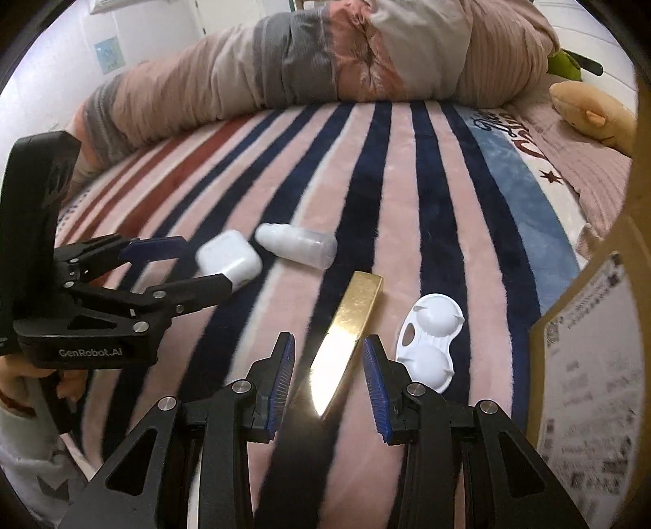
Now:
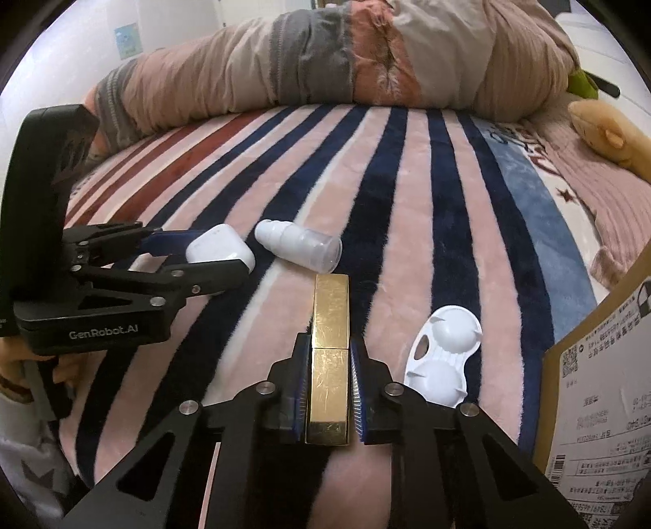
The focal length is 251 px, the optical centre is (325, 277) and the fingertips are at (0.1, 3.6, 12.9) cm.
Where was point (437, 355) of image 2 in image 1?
[423, 340]
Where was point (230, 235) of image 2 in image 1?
[237, 239]
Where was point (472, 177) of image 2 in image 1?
[456, 167]
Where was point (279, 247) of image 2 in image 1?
[279, 247]
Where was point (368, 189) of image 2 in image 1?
[357, 187]
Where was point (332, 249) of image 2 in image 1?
[328, 246]
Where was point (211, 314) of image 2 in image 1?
[222, 313]
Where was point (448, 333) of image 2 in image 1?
[432, 320]
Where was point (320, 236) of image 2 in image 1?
[316, 235]
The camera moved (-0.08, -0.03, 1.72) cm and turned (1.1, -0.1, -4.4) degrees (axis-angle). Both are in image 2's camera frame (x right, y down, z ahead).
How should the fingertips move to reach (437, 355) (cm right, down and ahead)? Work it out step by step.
In image 1: (423, 340)
Lens distortion: too large to triangulate
Estimated depth ≈ 10.8 cm
Right of the camera ≈ 5.4 cm
Down from the camera ≈ 3.7 cm
From the fingertips = (right, down, depth) - fingertips = (5.4, 3.7, 10.8) - (0.1, 3.6, 12.9) = (5.3, 0.1, -2.1) cm
Between the fingers? no
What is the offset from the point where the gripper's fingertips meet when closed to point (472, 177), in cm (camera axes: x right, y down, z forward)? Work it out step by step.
In image 1: (456, 167)
Lens distortion: too large to triangulate
Estimated depth ≈ 22.0 cm
Right of the camera ≈ 15.9 cm
Down from the camera ≈ -10.8 cm
From the fingertips = (right, down, depth) - fingertips = (15.9, -10.8, 22.0) - (0.1, 3.6, 12.9) = (15.8, -14.4, 9.1) cm
Between the fingers? no
